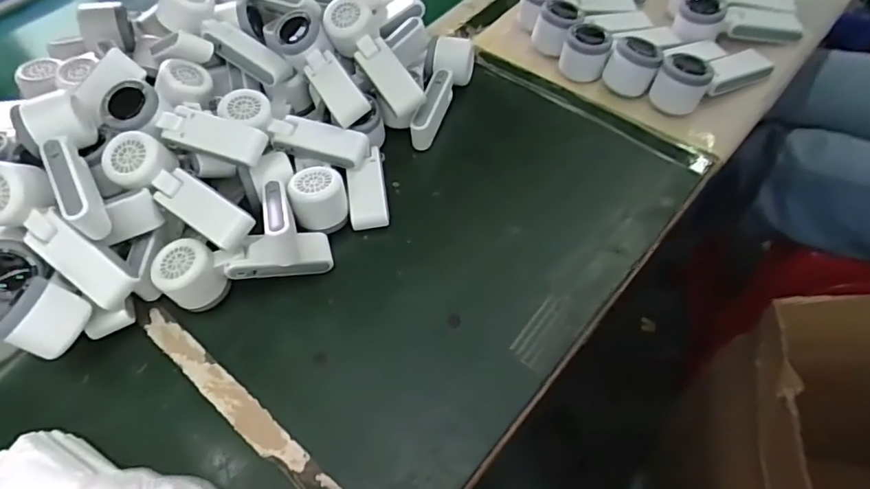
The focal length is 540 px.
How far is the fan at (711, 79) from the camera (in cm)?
64.7
